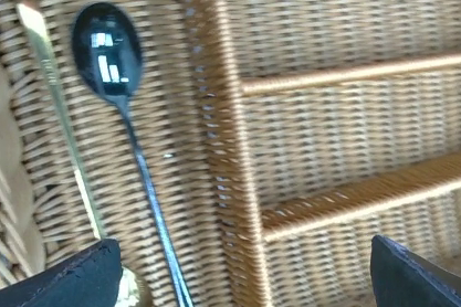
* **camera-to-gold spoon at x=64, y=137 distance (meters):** 0.239
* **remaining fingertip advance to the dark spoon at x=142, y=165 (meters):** 0.097
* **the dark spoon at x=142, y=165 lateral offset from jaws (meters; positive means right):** -0.061
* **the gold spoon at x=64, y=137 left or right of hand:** left
